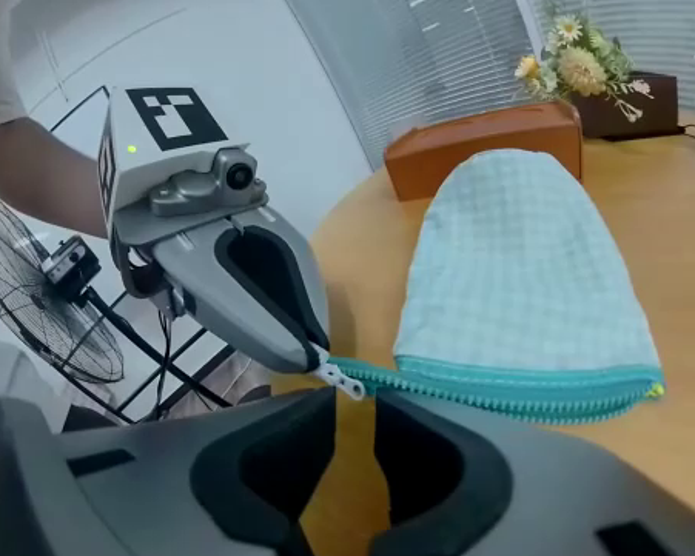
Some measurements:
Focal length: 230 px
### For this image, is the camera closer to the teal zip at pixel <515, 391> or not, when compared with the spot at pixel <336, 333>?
Yep.

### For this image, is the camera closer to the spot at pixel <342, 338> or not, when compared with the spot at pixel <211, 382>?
Yep.

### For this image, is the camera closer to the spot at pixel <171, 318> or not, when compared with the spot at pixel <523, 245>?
Nope.

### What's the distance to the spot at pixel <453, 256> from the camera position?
6.1 in.

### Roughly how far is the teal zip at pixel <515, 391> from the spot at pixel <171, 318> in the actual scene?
9.4 in.

